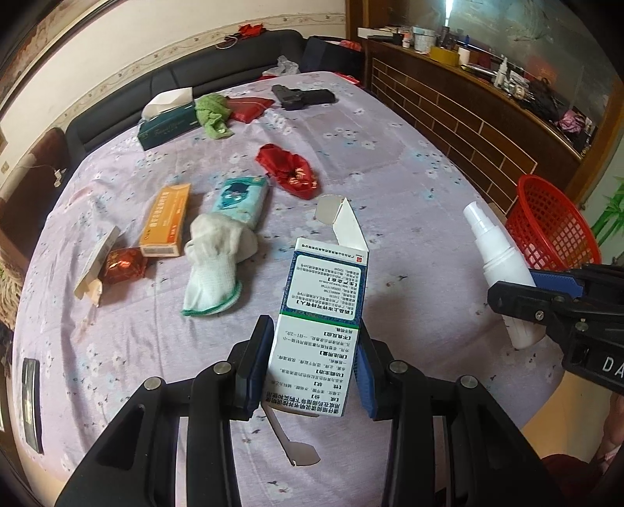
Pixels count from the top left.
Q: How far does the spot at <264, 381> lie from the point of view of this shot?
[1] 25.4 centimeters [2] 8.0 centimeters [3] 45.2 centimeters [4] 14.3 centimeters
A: [2] 8.0 centimeters
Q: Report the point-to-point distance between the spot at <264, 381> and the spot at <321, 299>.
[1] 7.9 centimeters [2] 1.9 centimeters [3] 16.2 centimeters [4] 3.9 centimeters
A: [4] 3.9 centimeters
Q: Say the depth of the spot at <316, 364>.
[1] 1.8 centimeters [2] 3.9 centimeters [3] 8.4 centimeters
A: [3] 8.4 centimeters
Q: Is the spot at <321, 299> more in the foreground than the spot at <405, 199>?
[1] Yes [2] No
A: [1] Yes
